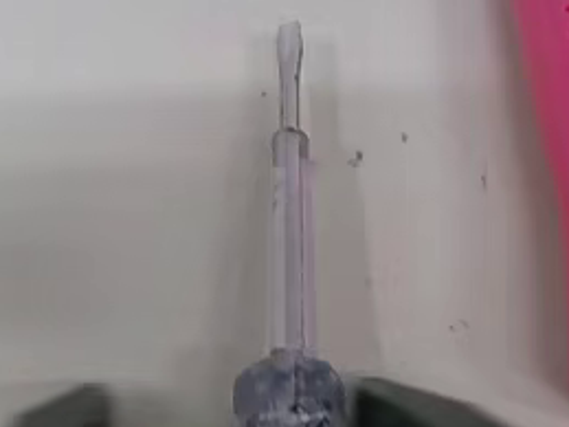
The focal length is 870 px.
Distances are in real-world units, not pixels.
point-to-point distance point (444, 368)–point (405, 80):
46 millimetres
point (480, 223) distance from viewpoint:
119 millimetres
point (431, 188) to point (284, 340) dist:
32 millimetres
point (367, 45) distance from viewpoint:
135 millimetres
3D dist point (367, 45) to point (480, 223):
34 millimetres
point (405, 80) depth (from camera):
132 millimetres
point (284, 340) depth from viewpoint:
104 millimetres
